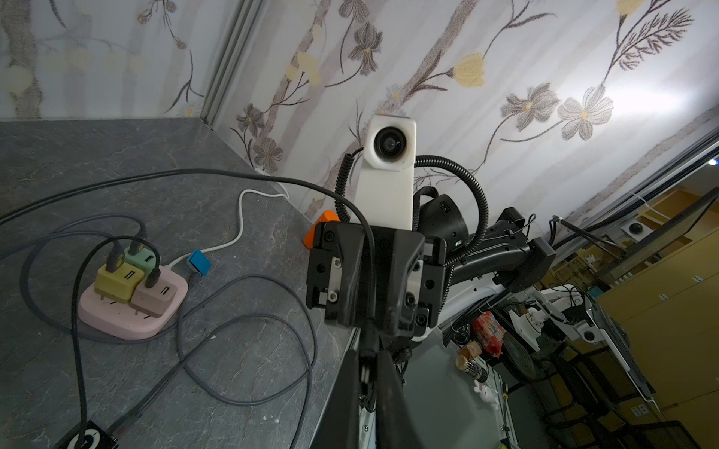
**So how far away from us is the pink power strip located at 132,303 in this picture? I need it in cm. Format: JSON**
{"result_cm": 33.5}

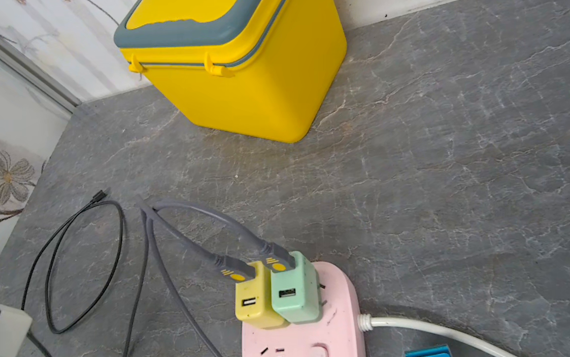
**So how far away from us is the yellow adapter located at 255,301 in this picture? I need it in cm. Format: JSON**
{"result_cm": 24.4}

